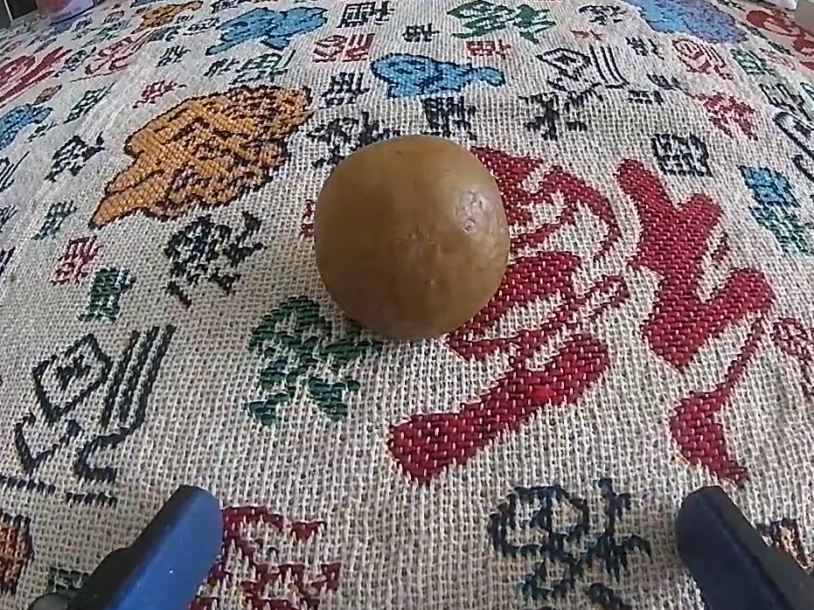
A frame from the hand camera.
> Jaw opening for the smooth brown round fruit at column 412, row 237?
Best guess: 44 mm.
